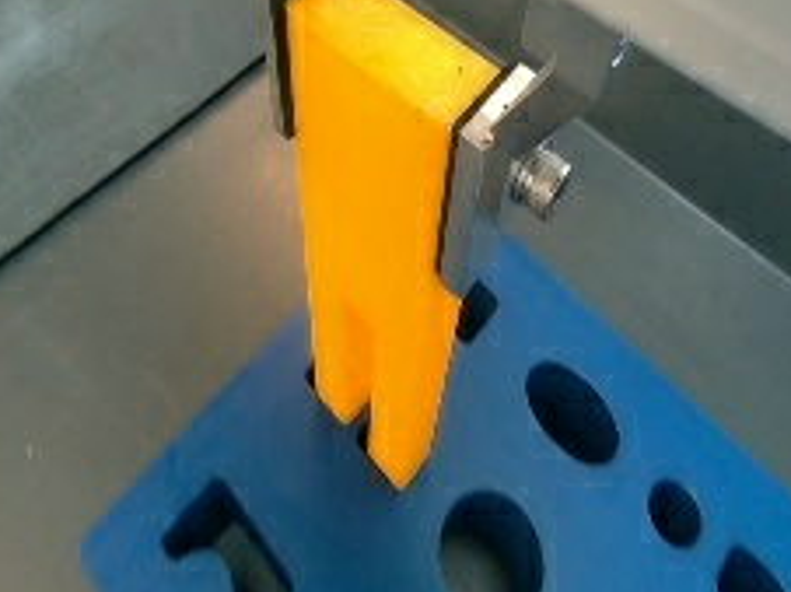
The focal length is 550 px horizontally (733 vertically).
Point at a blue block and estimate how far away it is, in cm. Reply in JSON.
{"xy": [656, 565], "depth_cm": 22.1}
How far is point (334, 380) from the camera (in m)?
0.22
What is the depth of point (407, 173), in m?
0.12
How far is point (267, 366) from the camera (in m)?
0.26
